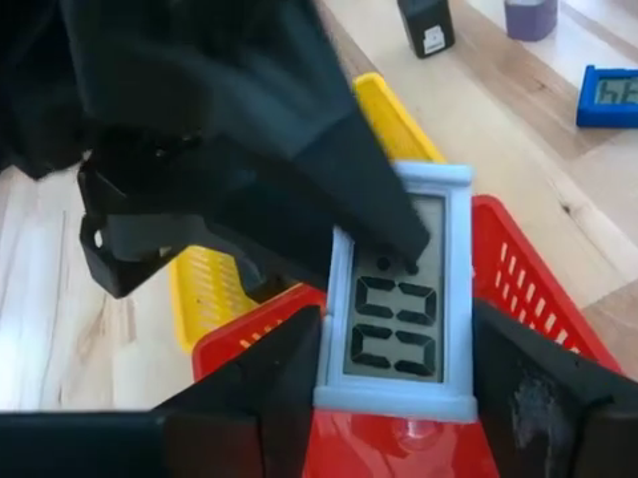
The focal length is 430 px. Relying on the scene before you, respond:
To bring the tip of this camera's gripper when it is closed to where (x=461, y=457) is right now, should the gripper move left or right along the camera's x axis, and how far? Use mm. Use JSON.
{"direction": "right", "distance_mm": 44}

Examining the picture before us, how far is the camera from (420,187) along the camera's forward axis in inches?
4.26

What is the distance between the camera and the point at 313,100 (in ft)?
0.30

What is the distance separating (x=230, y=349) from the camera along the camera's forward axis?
0.677 feet

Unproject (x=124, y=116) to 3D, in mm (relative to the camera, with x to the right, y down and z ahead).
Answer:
(-38, -24, 89)

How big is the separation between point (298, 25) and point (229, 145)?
2.9 cm

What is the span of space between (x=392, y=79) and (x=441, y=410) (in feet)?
0.95

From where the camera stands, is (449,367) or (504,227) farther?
(504,227)

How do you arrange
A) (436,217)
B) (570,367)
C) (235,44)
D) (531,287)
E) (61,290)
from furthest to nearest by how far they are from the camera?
(61,290)
(531,287)
(436,217)
(235,44)
(570,367)

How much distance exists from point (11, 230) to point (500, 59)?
477 millimetres

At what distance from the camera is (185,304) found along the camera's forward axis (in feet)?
0.74

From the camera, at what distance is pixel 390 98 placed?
23.2cm

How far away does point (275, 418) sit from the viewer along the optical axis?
6.6 cm

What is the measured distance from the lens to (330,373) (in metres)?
0.09

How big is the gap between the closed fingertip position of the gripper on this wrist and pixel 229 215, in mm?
53

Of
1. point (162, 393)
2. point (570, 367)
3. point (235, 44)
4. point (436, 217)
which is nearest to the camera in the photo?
point (570, 367)

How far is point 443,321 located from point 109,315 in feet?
0.98

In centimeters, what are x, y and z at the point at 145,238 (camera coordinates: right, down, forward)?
(-5.0, 0.0, 12.8)

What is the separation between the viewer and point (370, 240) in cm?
9.5

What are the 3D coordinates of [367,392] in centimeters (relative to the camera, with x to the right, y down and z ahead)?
(1.0, 3.2, 9.0)

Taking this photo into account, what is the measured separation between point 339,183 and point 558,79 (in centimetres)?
24.5

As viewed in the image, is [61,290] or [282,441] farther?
[61,290]

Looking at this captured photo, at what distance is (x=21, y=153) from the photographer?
117mm

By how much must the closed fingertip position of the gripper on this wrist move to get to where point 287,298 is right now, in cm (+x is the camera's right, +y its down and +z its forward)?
(-3.3, 0.7, 8.9)

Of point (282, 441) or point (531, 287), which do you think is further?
point (531, 287)

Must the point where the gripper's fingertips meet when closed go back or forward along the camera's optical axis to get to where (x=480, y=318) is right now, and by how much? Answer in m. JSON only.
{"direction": "back", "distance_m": 0.017}
